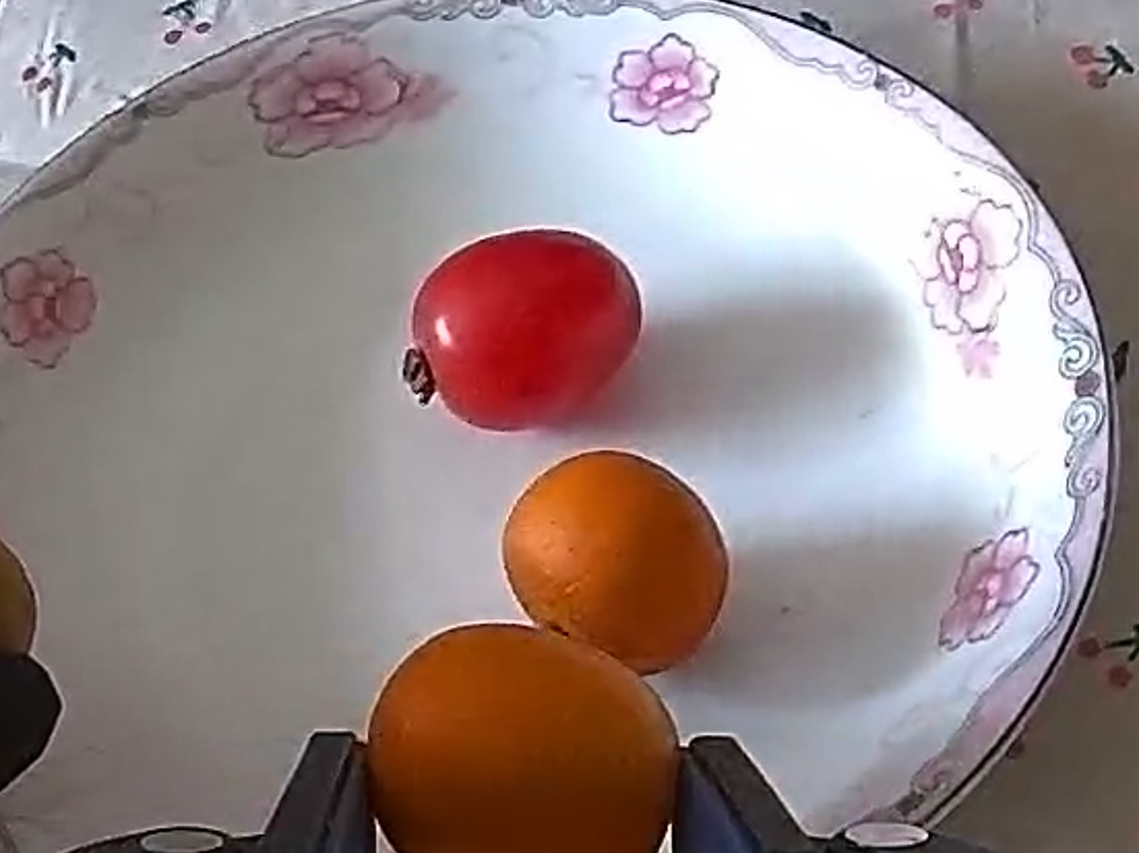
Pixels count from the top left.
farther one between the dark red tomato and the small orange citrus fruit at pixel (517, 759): the dark red tomato
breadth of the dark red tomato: 3 centimetres
